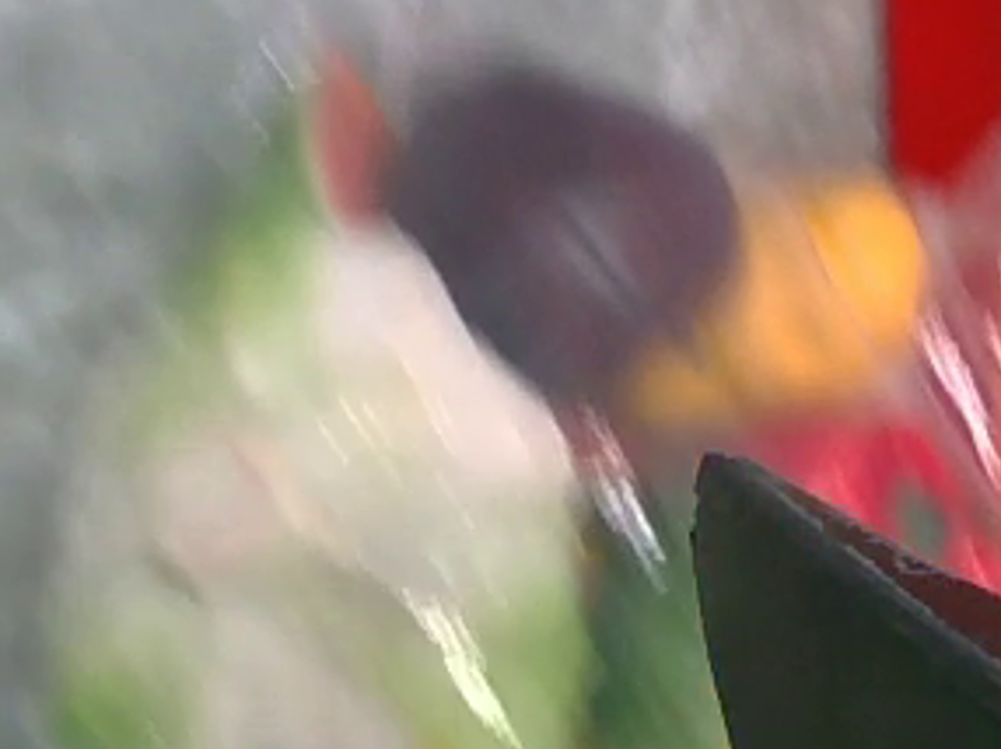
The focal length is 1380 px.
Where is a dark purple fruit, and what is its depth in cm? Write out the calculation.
Location: (572, 218)
Edge pixels: (445, 93), (682, 330)
Size in the image = √((682 - 445)² + (330 - 93)²) = 335 px
Physical size ≈ 7.6 cm
Depth = focal length · physical size / size in the image = 1380 · 7.6 / 335 = 31.3 cm
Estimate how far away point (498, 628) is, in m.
0.264
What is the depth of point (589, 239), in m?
0.295
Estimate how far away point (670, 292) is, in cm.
30.2
